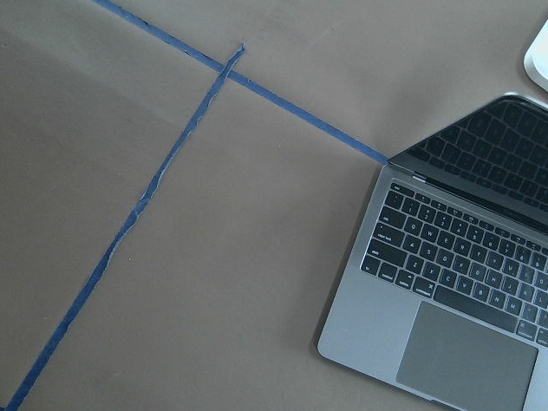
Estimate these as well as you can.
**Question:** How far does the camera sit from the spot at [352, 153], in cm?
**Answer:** 44.2 cm.

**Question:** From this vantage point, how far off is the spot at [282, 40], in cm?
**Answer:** 45.5 cm.

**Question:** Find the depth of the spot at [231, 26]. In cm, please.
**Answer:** 45.2 cm.

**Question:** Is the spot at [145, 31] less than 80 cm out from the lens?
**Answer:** Yes.

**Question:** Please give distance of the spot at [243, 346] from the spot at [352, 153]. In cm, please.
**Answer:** 23.2 cm.

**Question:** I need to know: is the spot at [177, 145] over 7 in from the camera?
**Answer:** Yes.

